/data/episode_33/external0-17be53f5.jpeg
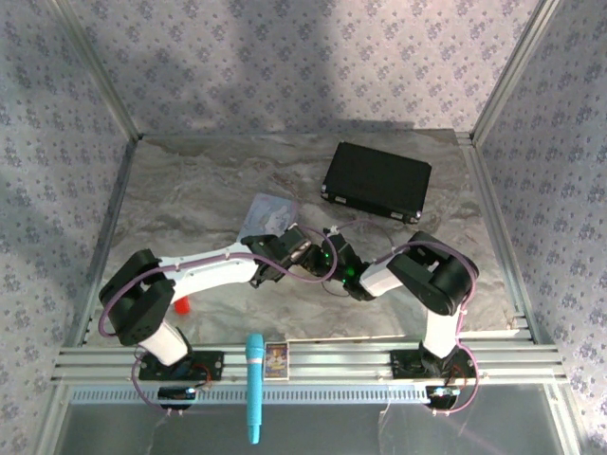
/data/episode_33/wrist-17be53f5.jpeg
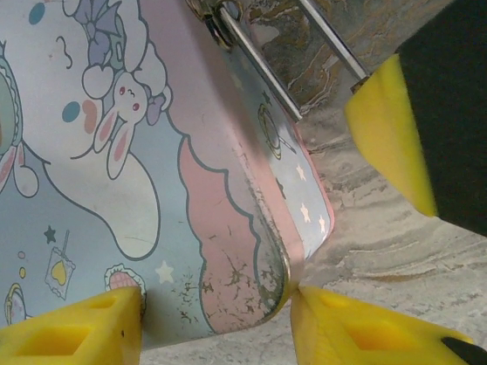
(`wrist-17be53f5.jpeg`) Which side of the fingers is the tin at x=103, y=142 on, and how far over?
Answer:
3.2 cm left
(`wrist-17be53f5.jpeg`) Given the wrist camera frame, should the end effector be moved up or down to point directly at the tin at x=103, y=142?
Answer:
up
